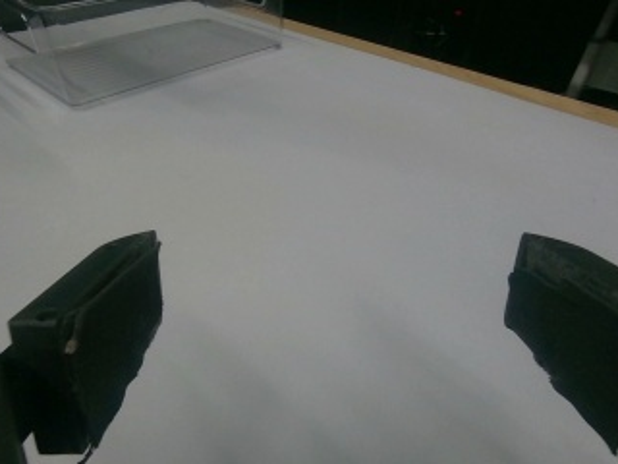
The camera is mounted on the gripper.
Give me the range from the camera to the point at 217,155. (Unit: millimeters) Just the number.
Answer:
297
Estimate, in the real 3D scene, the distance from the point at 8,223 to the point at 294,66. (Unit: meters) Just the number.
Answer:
0.305
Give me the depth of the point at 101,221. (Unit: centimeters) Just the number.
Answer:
23.8
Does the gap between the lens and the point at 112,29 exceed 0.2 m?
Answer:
Yes.
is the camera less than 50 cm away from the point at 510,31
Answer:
No.
